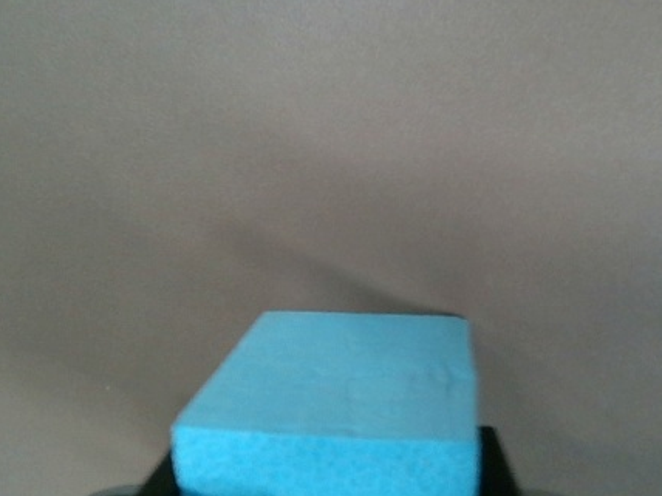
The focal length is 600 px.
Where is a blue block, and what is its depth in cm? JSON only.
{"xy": [327, 448], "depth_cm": 11.1}
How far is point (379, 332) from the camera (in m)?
0.15
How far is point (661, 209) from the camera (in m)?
0.15
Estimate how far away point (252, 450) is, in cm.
11.2
